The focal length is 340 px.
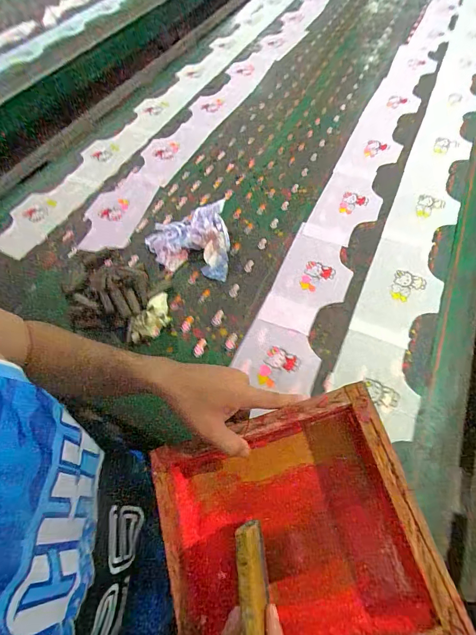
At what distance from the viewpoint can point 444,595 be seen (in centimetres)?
30.3

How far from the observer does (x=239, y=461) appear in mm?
413

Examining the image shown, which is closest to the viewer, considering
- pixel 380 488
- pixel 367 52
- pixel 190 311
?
pixel 380 488

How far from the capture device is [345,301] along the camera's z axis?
2.391 feet

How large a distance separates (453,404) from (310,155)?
2.658 ft

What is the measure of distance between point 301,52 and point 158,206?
1122mm

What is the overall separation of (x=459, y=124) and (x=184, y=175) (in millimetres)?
941

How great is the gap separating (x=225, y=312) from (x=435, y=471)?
476mm

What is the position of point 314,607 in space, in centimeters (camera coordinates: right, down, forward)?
(7.9, 30.0, 34.8)

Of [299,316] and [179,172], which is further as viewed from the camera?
[179,172]

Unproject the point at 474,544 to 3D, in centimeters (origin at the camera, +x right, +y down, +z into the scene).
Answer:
(35.4, 33.9, 50.2)

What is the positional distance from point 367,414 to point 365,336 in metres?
0.343

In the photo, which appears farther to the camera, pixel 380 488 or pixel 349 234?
pixel 349 234

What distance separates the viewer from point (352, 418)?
0.399 meters

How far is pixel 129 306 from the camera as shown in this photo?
70.7cm

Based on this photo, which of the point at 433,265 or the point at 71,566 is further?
the point at 433,265

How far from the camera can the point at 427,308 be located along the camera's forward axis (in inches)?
28.08

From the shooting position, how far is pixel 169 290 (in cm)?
76.1

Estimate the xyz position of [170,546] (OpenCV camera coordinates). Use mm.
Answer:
(-72, 243, 358)

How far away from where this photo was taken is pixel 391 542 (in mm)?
362

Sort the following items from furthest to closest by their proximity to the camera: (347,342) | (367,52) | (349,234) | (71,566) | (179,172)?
(367,52), (179,172), (349,234), (347,342), (71,566)

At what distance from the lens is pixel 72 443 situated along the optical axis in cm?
31.9

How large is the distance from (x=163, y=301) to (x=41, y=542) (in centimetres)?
52.1
